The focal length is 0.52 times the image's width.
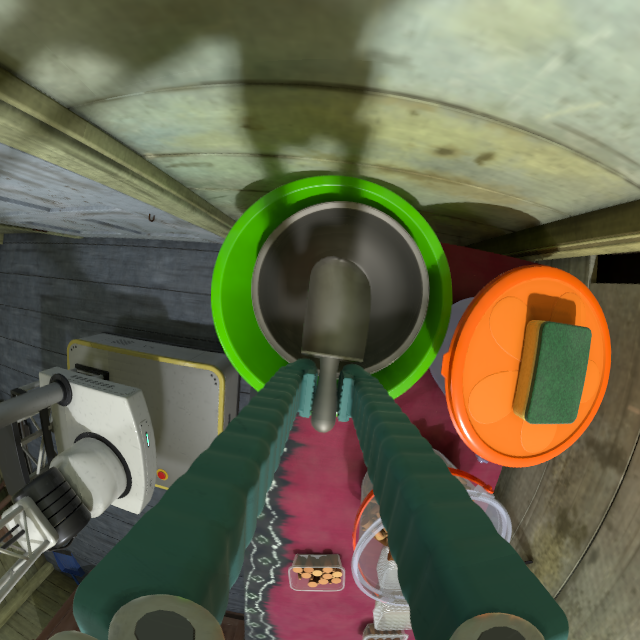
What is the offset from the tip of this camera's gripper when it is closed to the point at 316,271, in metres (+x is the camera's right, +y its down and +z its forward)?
(-0.009, -0.109, 0.021)

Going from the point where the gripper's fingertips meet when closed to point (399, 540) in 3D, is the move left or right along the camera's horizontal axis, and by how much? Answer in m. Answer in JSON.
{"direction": "right", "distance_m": 0.021}

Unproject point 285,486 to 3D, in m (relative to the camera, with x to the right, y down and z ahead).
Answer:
(-0.056, 0.272, 0.493)

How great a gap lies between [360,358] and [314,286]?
0.263 ft

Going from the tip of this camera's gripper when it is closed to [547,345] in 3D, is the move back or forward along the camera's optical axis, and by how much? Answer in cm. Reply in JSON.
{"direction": "back", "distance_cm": 5.1}

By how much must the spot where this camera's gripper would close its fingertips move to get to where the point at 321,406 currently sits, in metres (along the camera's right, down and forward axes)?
(-0.005, 0.012, -0.018)

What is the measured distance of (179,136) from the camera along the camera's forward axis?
0.952ft

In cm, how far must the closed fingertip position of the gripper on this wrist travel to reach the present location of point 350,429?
21.4

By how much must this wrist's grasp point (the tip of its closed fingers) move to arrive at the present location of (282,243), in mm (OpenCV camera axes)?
(-51, -153, 90)

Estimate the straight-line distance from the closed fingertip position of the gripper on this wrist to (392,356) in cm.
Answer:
10.9

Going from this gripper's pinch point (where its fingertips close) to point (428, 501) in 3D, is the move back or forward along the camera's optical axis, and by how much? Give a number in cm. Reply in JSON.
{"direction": "back", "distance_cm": 20.8}

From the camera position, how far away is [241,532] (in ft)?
0.26

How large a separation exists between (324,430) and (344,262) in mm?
166

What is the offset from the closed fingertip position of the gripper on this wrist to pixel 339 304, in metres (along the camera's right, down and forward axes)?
(0.013, -0.078, 0.028)

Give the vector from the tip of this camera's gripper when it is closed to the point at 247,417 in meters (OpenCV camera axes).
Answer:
(-0.040, -0.016, -0.146)

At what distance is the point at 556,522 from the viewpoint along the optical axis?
0.34 m

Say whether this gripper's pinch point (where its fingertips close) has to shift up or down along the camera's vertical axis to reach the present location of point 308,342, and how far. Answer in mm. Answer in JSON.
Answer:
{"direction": "up", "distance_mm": 42}

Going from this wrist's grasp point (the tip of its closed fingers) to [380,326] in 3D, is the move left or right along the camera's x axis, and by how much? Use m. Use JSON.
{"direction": "right", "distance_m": 0.073}

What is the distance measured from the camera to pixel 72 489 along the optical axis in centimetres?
53.3

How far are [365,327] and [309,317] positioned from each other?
5.3 cm
